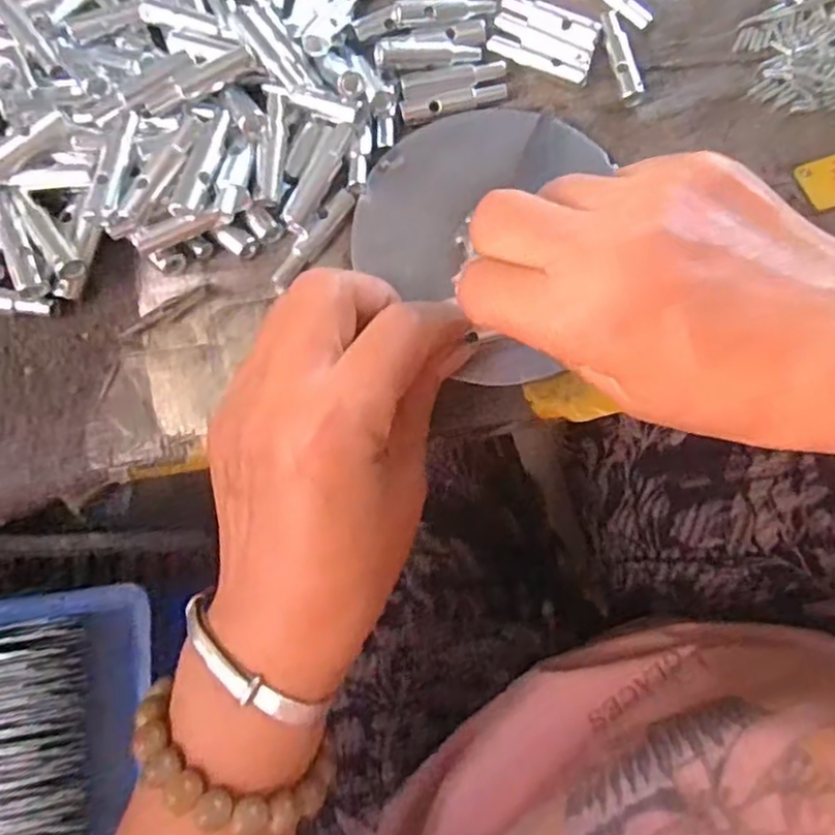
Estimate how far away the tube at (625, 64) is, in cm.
32.8
